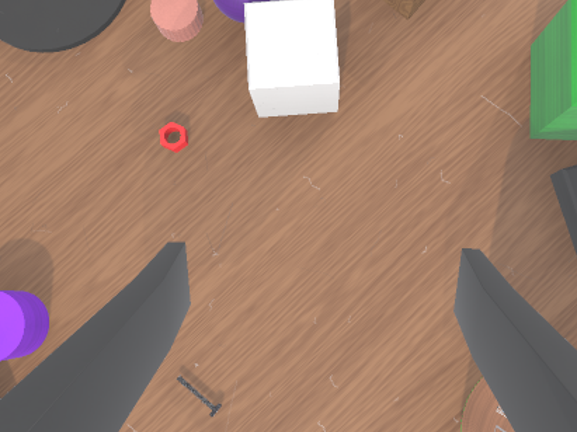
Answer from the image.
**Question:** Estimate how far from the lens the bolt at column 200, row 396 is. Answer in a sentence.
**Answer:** The bolt at column 200, row 396 is at a depth of 26.6 centimetres.

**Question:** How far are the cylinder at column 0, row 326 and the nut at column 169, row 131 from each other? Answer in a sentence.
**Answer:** distance from the cylinder at column 0, row 326 to the nut at column 169, row 131 is roughly 12.3 centimetres

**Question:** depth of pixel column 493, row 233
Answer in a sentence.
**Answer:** The distance between the lens and pixel column 493, row 233 is 27.3 centimetres.

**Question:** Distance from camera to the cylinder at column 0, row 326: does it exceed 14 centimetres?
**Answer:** yes

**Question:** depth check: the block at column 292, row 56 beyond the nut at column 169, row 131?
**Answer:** no

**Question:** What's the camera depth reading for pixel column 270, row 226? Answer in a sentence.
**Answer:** Measured from the camera, pixel column 270, row 226 is 28.1 centimetres away.

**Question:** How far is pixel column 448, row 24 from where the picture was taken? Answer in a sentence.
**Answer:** The depth at pixel column 448, row 24 is 29.1 centimetres.

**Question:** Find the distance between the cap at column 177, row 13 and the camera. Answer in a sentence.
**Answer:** The cap at column 177, row 13 appears at a camera distance of 28.8 centimetres.

